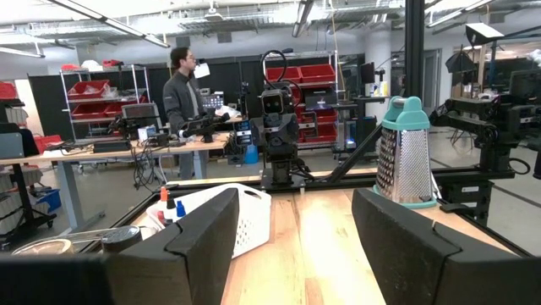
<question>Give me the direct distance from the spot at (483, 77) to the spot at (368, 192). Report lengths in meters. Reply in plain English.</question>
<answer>About 5.25 m apart.</answer>
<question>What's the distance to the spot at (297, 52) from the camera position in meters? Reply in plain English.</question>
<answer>It's about 4.68 m away.</answer>
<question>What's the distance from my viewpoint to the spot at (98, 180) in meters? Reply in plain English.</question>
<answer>About 4.01 m from the camera.</answer>
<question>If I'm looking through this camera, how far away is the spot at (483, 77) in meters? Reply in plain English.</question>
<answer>Looks like 4.12 m.</answer>
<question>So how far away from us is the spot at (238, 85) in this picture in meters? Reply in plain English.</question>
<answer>About 4.70 m from the camera.</answer>
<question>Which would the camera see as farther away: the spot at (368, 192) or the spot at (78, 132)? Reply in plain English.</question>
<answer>That would be the spot at (78, 132).</answer>
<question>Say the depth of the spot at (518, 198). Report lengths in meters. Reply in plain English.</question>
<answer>Looks like 2.41 m.</answer>
